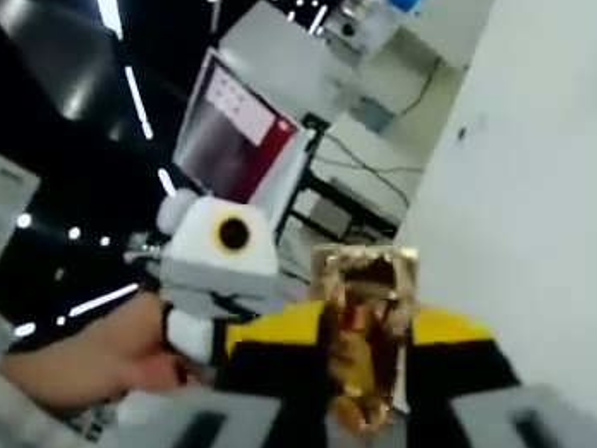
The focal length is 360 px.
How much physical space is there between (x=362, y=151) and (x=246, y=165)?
1.428 metres

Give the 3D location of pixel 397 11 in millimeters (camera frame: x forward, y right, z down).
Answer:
(2692, 834, -1873)

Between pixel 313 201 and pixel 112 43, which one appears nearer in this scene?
pixel 112 43

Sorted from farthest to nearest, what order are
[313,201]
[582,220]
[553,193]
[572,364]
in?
[313,201], [553,193], [582,220], [572,364]

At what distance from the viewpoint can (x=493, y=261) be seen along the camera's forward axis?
302mm

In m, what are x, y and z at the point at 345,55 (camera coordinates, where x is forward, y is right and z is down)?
(3.736, 0.501, -1.898)

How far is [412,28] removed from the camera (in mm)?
2550

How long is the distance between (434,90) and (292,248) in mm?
2391

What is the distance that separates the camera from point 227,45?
169.68 inches

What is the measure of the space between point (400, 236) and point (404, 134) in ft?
9.870

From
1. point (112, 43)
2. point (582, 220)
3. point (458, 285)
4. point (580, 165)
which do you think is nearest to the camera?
point (582, 220)

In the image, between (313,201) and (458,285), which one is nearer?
(458,285)

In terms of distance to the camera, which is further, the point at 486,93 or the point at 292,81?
the point at 292,81

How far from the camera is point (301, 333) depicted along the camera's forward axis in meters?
0.105

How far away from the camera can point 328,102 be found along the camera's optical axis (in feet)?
14.258

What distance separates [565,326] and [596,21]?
387mm

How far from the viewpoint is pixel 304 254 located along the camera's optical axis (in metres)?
1.796

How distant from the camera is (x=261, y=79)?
14.164ft

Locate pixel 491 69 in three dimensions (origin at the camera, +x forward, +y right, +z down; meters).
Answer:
(0.533, 0.343, -0.270)

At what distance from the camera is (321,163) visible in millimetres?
2014

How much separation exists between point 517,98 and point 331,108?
418.8cm

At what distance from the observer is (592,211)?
0.685ft

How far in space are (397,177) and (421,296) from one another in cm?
179.6
